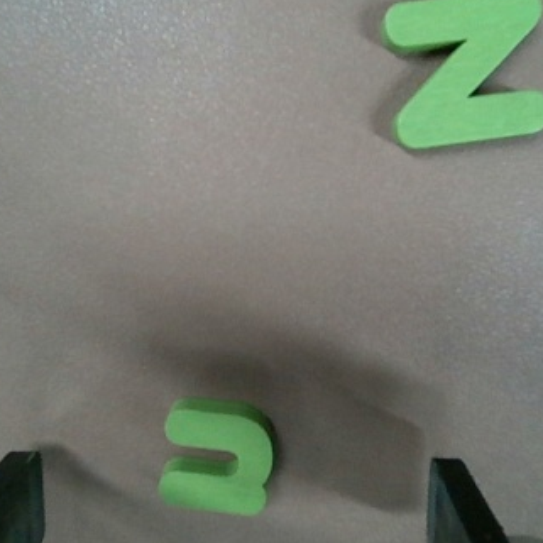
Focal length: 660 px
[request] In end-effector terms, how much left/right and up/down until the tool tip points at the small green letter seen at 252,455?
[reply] 0.2 inches right, then 0.6 inches up
